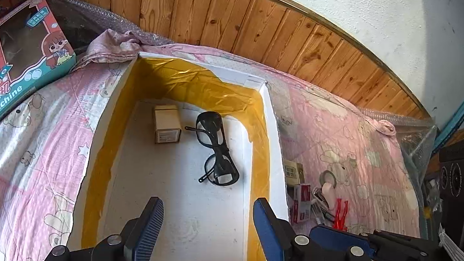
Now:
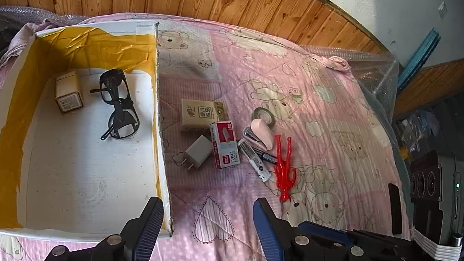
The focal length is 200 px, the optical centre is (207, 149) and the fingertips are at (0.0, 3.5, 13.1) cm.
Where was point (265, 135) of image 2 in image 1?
[332, 197]
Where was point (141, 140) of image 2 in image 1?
[234, 187]
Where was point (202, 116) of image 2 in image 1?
[288, 175]
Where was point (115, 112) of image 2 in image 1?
[215, 157]
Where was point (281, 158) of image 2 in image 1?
[338, 218]
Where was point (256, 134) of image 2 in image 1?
[324, 195]
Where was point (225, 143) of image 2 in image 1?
[304, 202]
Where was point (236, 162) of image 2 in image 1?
[307, 219]
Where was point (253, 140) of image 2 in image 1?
[320, 200]
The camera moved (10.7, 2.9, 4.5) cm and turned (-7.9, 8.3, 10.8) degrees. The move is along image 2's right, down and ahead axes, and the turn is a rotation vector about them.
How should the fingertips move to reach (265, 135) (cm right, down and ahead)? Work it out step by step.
Same point in image 1: (332, 197)
Lens distortion: too large to triangulate
Estimated depth ≈ 33.1 cm
Right of the camera ≈ 10.0 cm
Down from the camera ≈ -2.5 cm
From the fingertips = (right, down, depth) − fingertips = (10.0, -2.5, 33.1) − (0.0, 3.5, 13.1) = (10.0, -6.0, 20.0) cm
Is that point where the fingertips would close? no
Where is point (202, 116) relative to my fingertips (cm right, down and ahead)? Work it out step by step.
Same point in image 1: (288, 175)
Lens distortion: too large to triangulate
Estimated depth ≈ 32.1 cm
Right of the camera = (x − centre x) × depth / focal length = (202 − 207) × 32.1 / 200 = -0.8 cm
Down from the camera = (y − centre y) × depth / focal length = (116 − 149) × 32.1 / 200 = -5.3 cm
From the fingertips = (right, down, depth) − fingertips = (-0.8, -5.3, 32.1) − (0.0, 3.5, 13.1) = (-0.8, -8.8, 19.0) cm
Is that point where the fingertips would close? no
